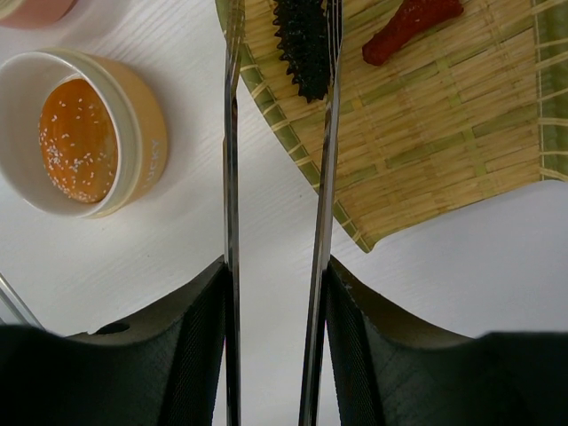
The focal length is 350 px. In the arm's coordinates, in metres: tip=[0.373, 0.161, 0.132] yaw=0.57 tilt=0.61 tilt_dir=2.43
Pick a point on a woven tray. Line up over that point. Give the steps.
Woven tray: at (458, 123)
Spot straight below the gripper: (307, 199)
Gap right in the picture ≈ 0.091 m
Gap up in the picture ≈ 0.057 m
Picture right, in the arm's axes = (cos(yaw), sin(yaw)) = (cos(0.57), sin(0.57)) = (0.842, 0.540)
Picture up, in the arm's axes = (-sin(yaw), cos(yaw)) = (-0.540, 0.842)
Move = gap right × picture right + gap up × picture up = 0.091 × (0.842, 0.540) + 0.057 × (-0.540, 0.842) = (0.046, 0.097) m
New position = tip + move = (0.373, 0.161) + (0.046, 0.097) = (0.419, 0.258) m
Length of the move = √(0.046² + 0.097²) = 0.107 m
Already lined up (within 0.02 m)? 0.107 ≥ 0.02, so no
